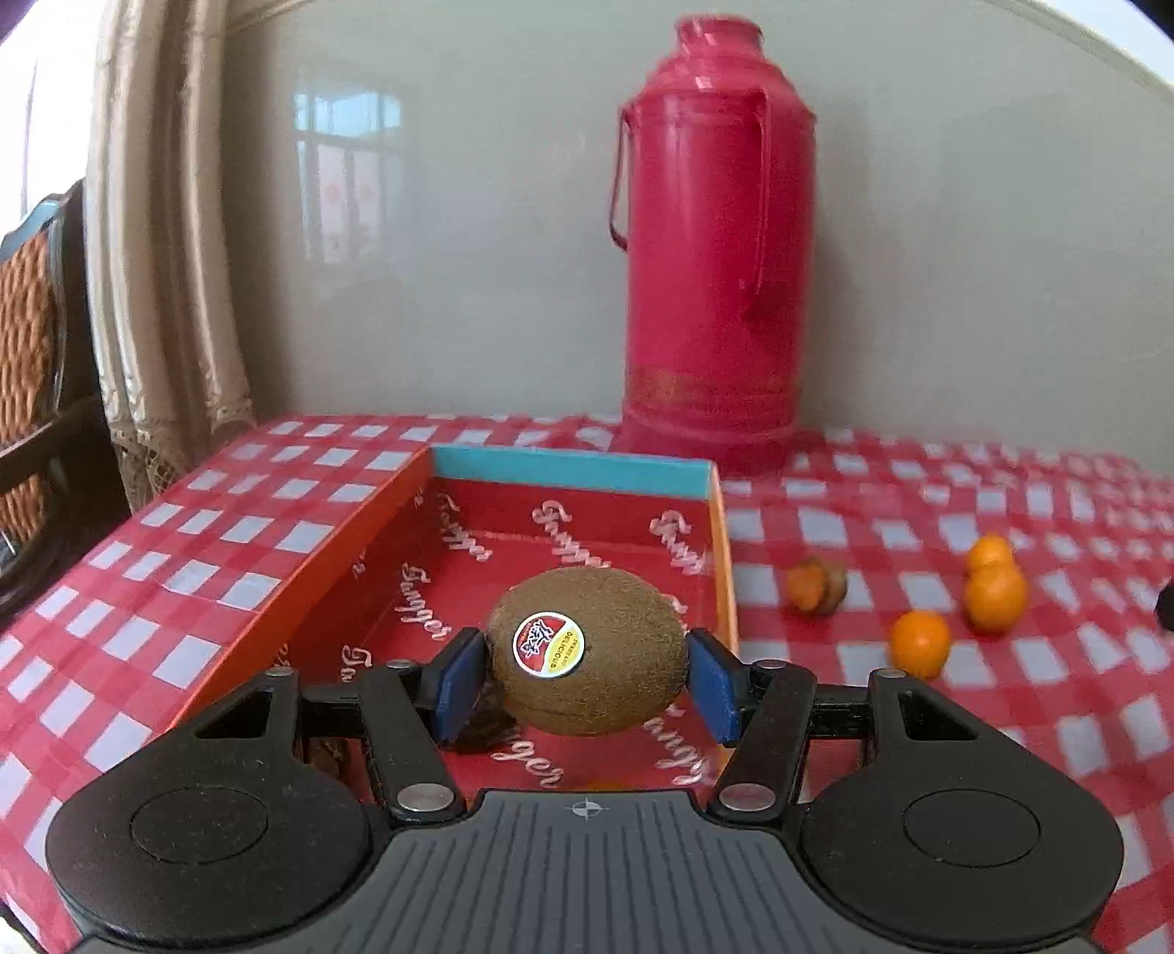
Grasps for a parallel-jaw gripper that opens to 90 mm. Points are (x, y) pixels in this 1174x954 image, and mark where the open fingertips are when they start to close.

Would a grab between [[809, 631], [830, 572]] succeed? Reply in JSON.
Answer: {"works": true}

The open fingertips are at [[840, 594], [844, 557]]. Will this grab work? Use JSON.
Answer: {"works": false, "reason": "finger_hits_object"}

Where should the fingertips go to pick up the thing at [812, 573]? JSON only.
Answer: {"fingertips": [[796, 632], [850, 575]]}

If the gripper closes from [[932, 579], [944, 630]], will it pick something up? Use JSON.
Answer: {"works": false, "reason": "misses"}

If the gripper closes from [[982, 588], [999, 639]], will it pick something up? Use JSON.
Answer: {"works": true}

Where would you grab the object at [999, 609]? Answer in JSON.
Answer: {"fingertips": [[951, 601], [1025, 619]]}

